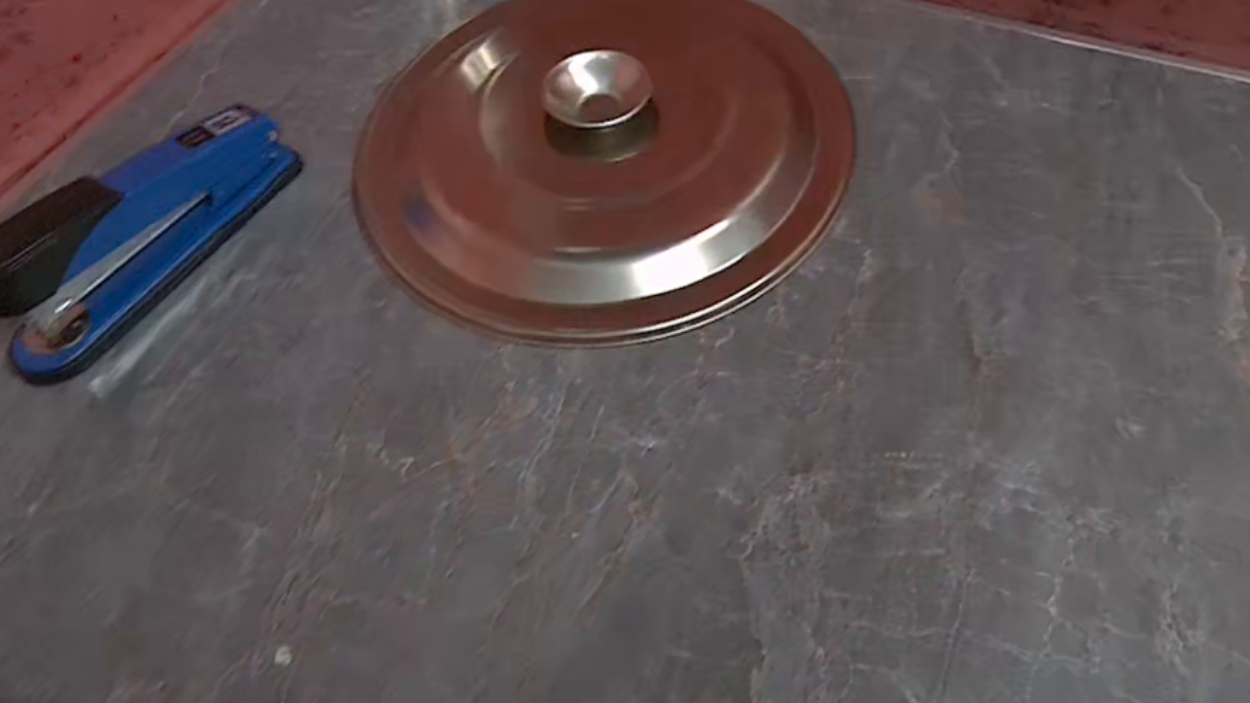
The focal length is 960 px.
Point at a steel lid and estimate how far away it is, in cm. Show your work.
Position in the image: (600, 176)
Edge pixels: (356, 161), (851, 161)
Apparent span = 851 − 356 = 495 px
Real span ≈ 25.9 cm
Distance from the camera = focal length × real span ÷ apparent span = 960 × 25.9 ÷ 495 = 50.2 cm
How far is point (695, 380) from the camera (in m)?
0.421
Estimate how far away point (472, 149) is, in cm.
49.1
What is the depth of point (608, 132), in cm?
48.1
